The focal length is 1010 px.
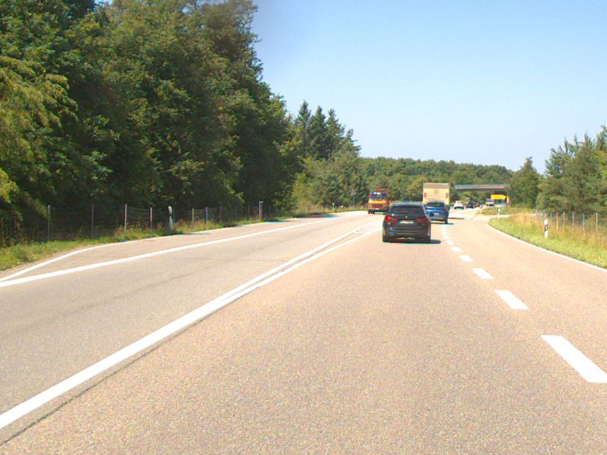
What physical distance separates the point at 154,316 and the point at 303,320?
1.89 meters

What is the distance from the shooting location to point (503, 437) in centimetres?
647

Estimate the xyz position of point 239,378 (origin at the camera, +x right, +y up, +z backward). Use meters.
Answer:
(-0.54, -1.23, -8.74)

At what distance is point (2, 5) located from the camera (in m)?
38.9

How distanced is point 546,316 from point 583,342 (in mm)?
2478

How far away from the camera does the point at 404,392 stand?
804 centimetres

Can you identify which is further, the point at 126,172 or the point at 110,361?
the point at 126,172

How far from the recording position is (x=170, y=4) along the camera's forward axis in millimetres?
66351

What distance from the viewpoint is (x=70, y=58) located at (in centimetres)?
3788

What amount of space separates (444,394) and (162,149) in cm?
5851

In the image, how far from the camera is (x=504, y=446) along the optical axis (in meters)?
6.34

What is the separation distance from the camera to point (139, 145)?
5915cm

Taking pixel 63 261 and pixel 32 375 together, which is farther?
pixel 63 261

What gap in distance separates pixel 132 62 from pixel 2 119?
33.3 m

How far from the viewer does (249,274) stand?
66.4 ft

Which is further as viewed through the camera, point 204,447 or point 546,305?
point 546,305

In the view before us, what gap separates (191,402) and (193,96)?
201 ft

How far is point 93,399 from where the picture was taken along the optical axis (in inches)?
311

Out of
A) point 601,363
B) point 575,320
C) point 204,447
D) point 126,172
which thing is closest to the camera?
point 204,447

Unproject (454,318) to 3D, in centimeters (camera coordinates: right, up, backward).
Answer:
(197, -114, -1306)

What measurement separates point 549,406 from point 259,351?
3587mm

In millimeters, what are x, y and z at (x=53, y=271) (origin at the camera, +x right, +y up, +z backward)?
(-4843, -812, -20342)

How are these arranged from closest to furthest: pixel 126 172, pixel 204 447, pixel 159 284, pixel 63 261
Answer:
pixel 204 447 < pixel 159 284 < pixel 63 261 < pixel 126 172
